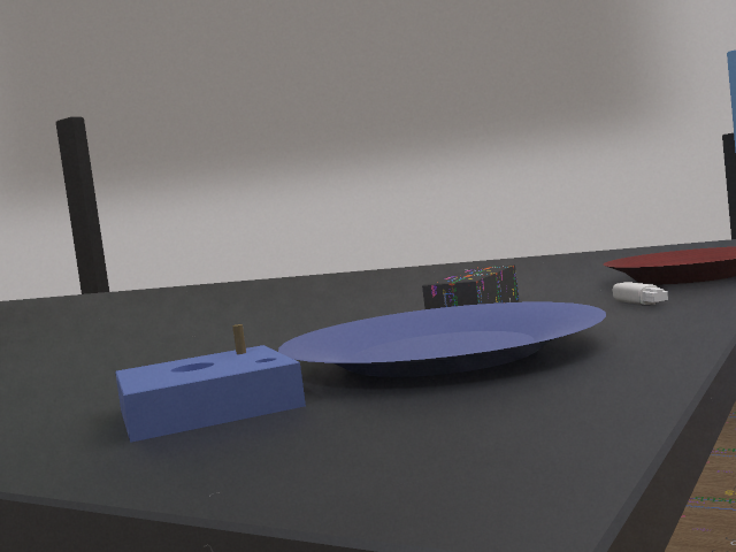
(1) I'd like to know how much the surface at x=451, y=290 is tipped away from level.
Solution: 90°
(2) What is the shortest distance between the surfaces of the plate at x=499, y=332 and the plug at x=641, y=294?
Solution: 8.1 centimeters
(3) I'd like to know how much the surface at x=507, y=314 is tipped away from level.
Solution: 16°
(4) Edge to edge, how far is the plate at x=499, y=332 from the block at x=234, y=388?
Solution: 0.7 centimeters
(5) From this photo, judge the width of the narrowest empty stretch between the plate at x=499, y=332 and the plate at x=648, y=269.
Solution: 16.9 centimeters
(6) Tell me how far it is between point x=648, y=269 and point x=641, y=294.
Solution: 10.5 centimeters
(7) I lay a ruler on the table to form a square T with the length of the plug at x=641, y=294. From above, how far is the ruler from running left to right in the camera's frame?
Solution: 10°
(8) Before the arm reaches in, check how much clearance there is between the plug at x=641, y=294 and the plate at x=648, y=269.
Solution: 5.6 centimeters
